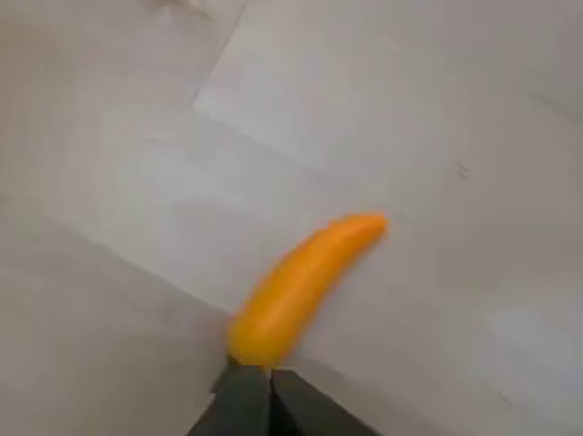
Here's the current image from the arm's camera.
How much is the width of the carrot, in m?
Roughly 0.014 m
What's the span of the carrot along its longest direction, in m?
Roughly 0.050 m
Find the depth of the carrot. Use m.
Roughly 0.148 m
